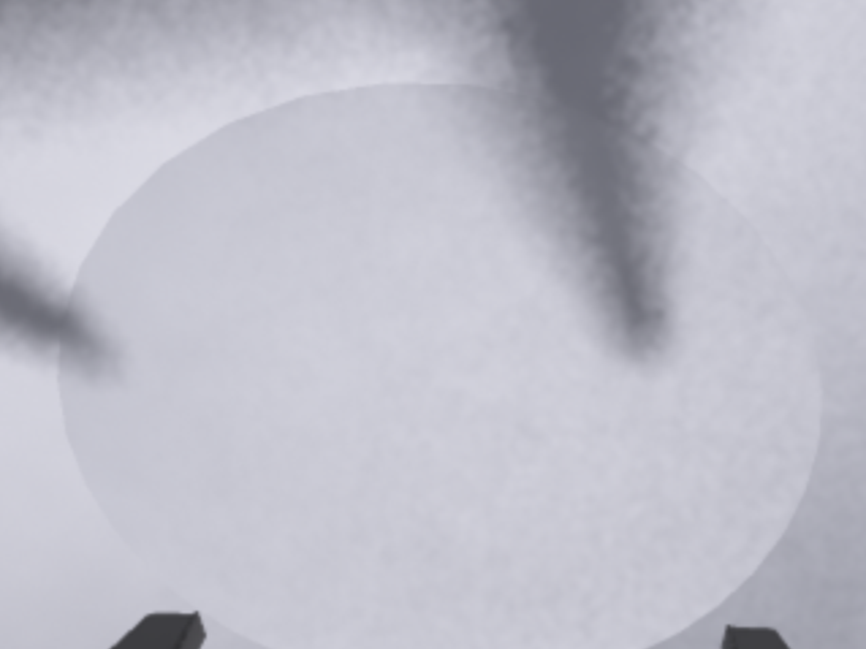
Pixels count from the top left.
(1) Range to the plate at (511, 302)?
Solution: 122mm
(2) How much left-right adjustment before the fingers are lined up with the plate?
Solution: right: 8mm
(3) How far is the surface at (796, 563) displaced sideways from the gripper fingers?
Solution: right: 65mm
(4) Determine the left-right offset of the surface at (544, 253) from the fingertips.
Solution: right: 13mm
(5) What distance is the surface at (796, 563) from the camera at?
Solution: 153mm
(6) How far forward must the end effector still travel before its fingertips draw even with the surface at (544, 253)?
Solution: 29mm
